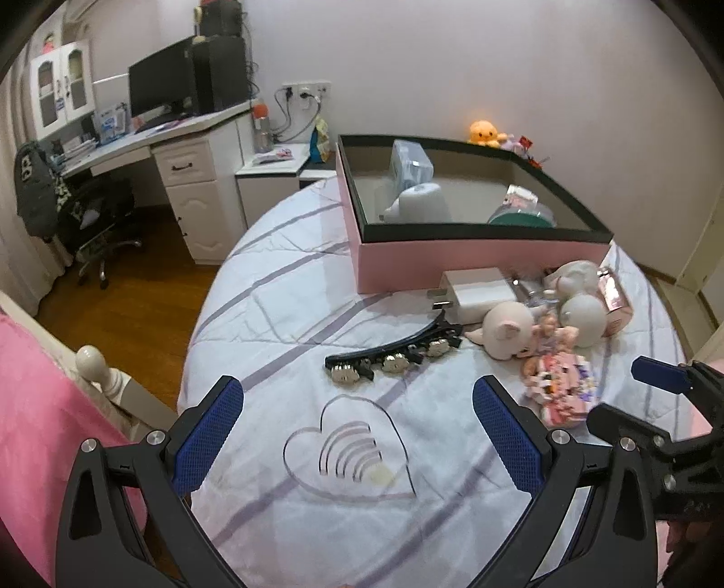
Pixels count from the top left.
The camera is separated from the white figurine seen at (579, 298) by 16.7 centimetres.
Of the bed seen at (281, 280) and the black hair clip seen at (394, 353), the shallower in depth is the black hair clip.
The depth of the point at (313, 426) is 13.6 centimetres.
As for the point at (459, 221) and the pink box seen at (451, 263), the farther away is the point at (459, 221).
